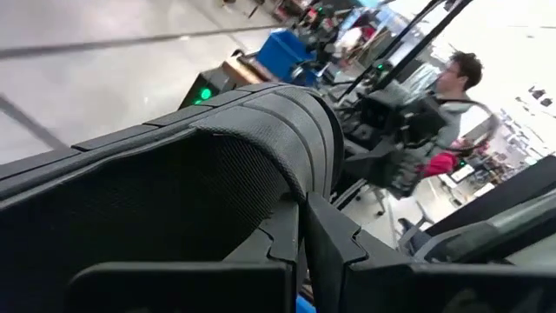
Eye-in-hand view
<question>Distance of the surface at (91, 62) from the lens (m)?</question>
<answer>about 2.1m</answer>
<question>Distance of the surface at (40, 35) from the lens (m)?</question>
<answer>about 1.9m</answer>
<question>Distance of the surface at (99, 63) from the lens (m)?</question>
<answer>about 2.1m</answer>
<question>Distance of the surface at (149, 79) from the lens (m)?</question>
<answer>about 2.4m</answer>
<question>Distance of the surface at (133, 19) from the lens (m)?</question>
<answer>about 2.8m</answer>
